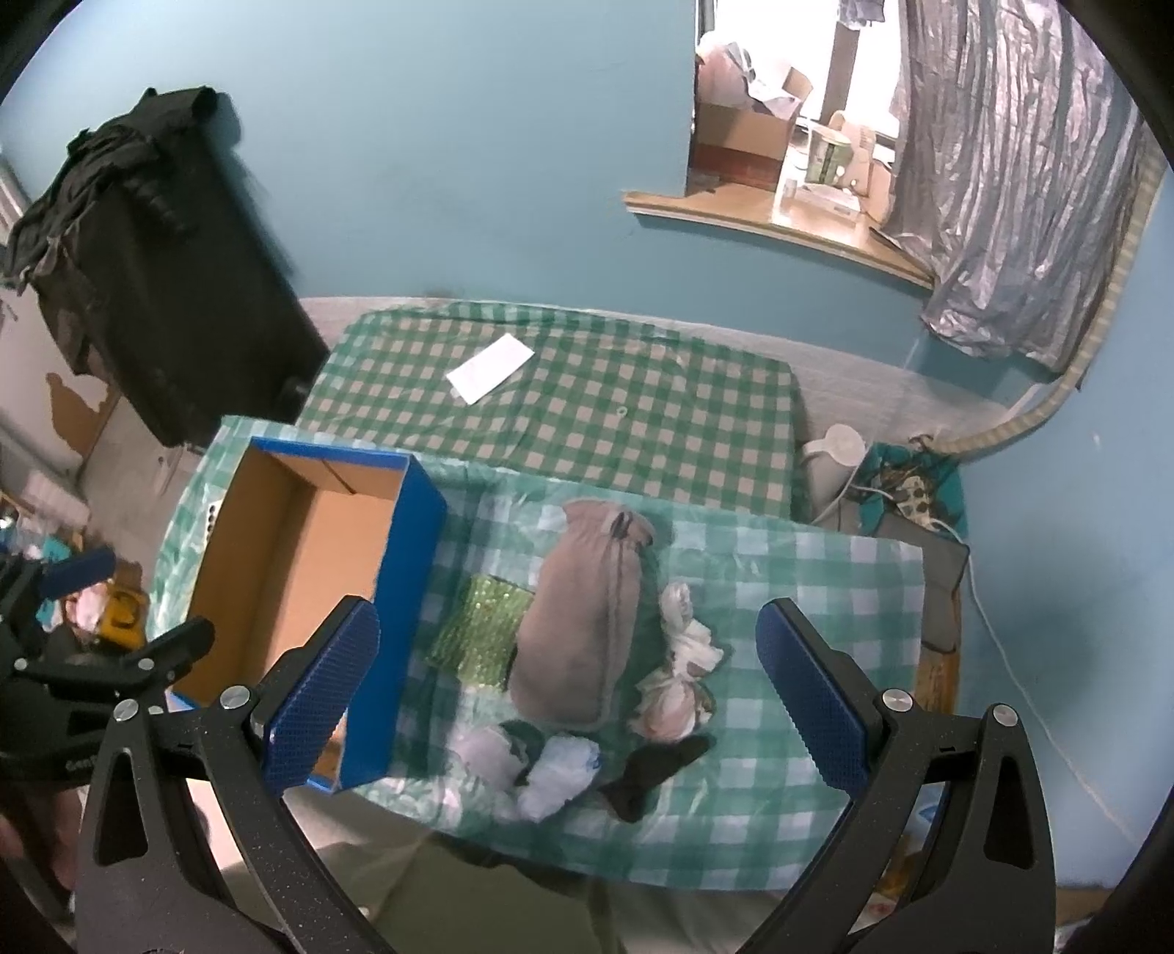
- Planning a pinch grasp on the grey cloth near (x=577, y=627): how wide is it?
- roughly 3.6in
- Kindly provide the distance between the glittery green cloth near (x=475, y=643) and the grey cloth near (x=577, y=627).
- roughly 4.3in
- Who's farther from the camera here, the cardboard box near (x=315, y=525) or the grey cloth near (x=577, y=627)?
- the cardboard box
- From the camera, how far is the glittery green cloth near (x=475, y=643)?
- roughly 16.1in
